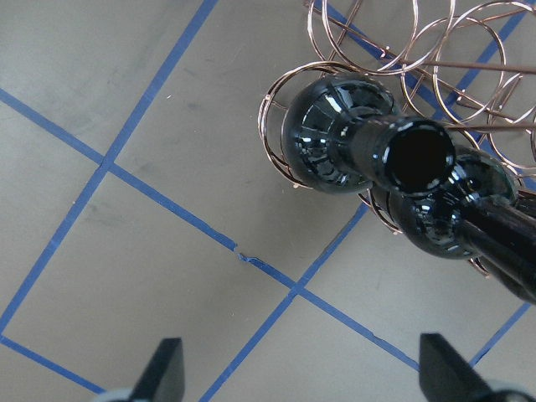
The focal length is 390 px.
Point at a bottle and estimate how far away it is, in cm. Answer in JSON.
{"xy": [347, 140], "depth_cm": 23.2}
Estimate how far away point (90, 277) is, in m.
0.412
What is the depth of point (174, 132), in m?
0.375
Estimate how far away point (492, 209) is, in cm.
19.9
